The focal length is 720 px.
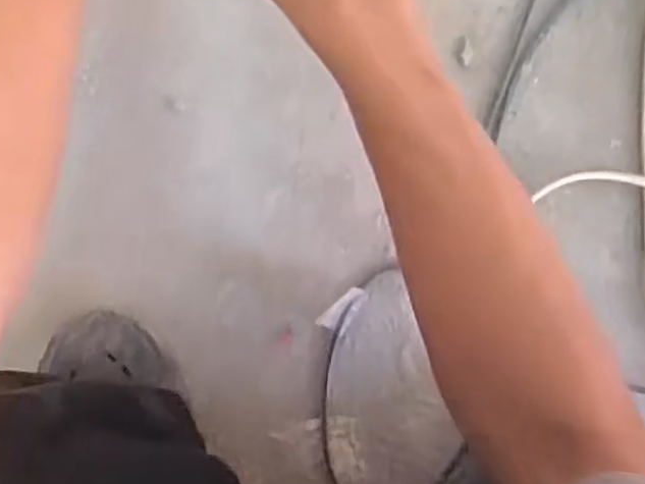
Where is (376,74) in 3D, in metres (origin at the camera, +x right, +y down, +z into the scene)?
(0.025, -0.078, 0.331)

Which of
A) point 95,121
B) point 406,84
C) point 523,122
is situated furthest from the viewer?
point 523,122

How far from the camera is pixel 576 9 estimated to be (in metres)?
0.67

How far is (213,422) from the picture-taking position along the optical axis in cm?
65.9

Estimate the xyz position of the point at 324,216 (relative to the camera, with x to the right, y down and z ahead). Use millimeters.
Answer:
(1, -24, 639)

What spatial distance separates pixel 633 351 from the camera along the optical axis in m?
0.70

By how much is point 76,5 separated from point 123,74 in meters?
0.31

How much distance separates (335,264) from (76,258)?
22.1 cm

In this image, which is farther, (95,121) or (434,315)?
(95,121)

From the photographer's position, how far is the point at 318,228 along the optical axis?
0.64m

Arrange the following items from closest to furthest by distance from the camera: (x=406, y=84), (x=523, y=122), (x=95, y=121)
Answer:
(x=406, y=84) < (x=95, y=121) < (x=523, y=122)

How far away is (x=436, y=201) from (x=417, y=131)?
0.108ft

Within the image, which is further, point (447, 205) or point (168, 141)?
point (168, 141)

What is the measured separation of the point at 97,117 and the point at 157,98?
5.3 centimetres

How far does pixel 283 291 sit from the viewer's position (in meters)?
0.64

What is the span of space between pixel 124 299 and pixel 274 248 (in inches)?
5.31

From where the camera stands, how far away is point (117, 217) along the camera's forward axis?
0.61 m

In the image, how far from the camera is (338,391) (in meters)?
0.66

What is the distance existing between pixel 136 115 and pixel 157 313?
0.17 m

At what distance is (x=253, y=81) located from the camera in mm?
620

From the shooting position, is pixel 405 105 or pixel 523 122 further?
pixel 523 122

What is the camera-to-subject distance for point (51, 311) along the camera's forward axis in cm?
60.3

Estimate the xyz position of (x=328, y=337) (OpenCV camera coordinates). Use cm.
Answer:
(0.4, 8.2, 64.8)
